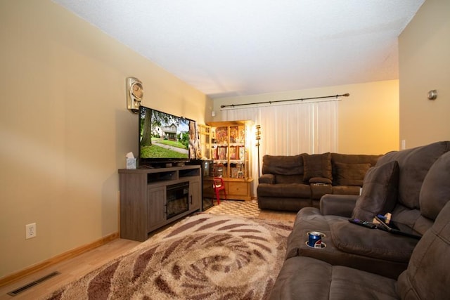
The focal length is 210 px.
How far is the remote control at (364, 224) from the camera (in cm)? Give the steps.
Edges: (348, 219), (376, 227)
Physical span across the line of sight ≈ 15.4 cm
Span in pixels = √((376 - 348)² + (227 - 219)²) = 29 px
Distance = focal length × physical span / span in pixels = 210 × 15.4 / 29 = 111.5 cm
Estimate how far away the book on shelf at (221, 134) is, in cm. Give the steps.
Edges: (221, 126), (221, 143)
Physical span across the line of sight ≈ 39.4 cm
Span in pixels = 143 - 126 = 17 px
Distance = focal length × physical span / span in pixels = 210 × 39.4 / 17 = 486.7 cm
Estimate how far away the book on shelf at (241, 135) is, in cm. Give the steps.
Edges: (241, 128), (240, 143)
Physical span across the line of sight ≈ 32.7 cm
Span in pixels = √((241 - 240)² + (143 - 128)²) = 15 px
Distance = focal length × physical span / span in pixels = 210 × 32.7 / 15 = 457.8 cm
